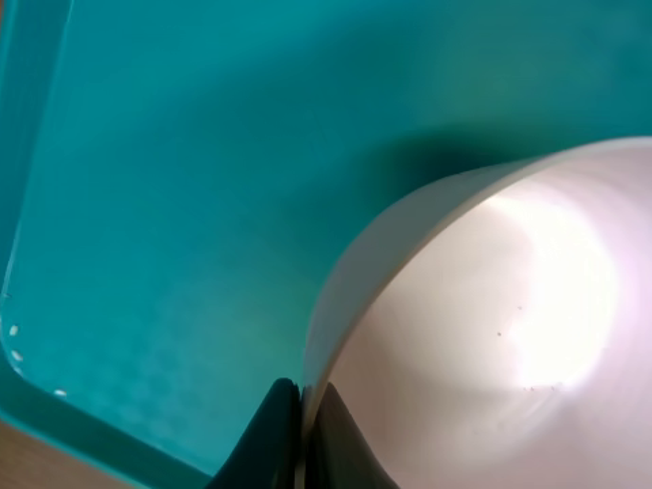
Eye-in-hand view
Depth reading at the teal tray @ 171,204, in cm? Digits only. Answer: 19.5
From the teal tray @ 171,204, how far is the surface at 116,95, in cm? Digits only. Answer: 5.2
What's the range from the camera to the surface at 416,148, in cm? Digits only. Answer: 17.7
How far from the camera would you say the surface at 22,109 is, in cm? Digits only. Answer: 18.2
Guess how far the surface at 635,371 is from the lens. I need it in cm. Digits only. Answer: 13.7
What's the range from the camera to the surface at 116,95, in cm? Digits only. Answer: 18.3
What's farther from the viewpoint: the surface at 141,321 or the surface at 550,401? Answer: surface at 141,321
